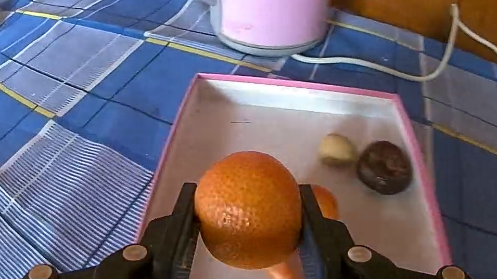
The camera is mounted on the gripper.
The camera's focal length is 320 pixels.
<question>Give the depth of the blue checked cloth relative to the camera. (in m) Answer in JSON.</question>
<answer>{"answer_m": 0.246}</answer>
<question>How far apart are the small tan round fruit at pixel (335, 150) and the blue checked cloth at pixel (26, 150) in real space, point to point (m)? Answer in JSON.</question>
<answer>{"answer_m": 0.273}</answer>
<question>Can you estimate how wide the small tan round fruit at pixel (335, 150) actually is (m)? Answer in JSON.</question>
<answer>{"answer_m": 0.030}</answer>
